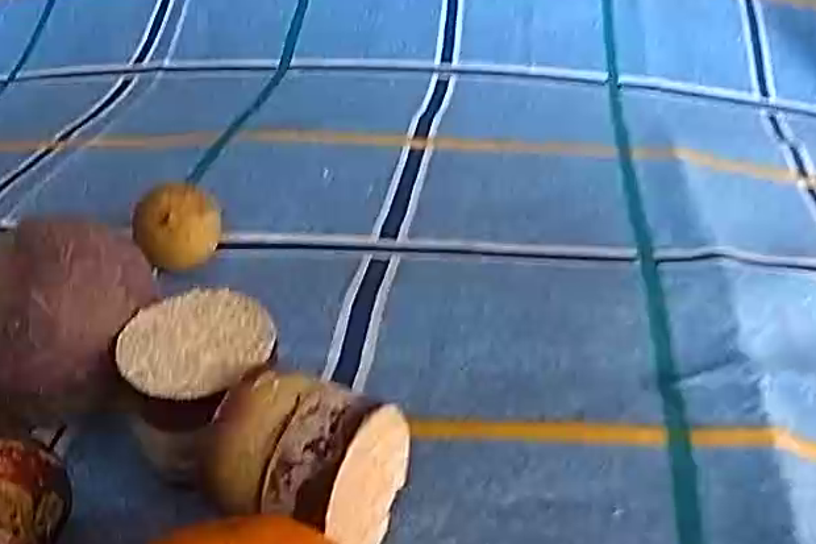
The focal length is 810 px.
- Guess how far the yellow-green round fruit at (178, 220) is from the lens. In metres, please.
- 0.228 m.
- will need to grip the yellow-green round fruit at (178, 220), how wide is it
In metres, please.
- 0.027 m.
